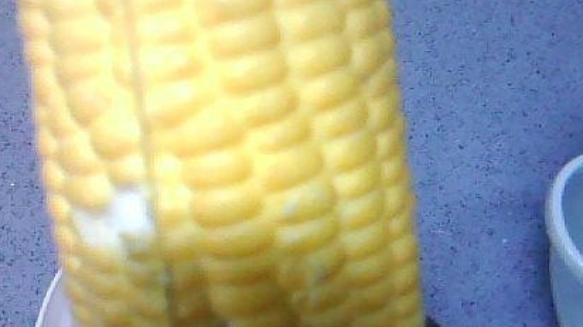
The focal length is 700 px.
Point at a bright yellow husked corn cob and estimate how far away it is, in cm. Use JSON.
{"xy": [207, 20], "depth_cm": 7.2}
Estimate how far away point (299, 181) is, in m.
0.077
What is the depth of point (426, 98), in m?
0.469
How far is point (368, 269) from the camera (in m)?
0.083
